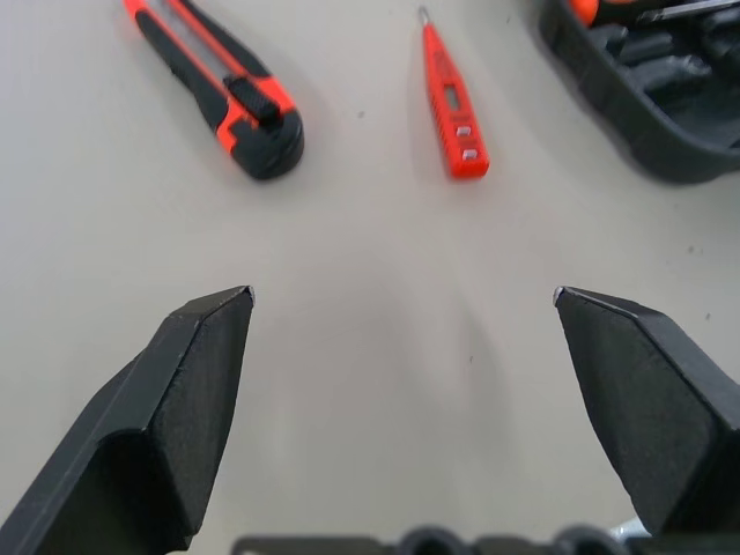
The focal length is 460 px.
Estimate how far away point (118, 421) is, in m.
0.058
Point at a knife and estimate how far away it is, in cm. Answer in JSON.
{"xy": [221, 87], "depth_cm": 20.0}
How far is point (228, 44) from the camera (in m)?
0.214
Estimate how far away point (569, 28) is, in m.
0.220
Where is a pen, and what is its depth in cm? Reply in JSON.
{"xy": [451, 110], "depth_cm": 20.9}
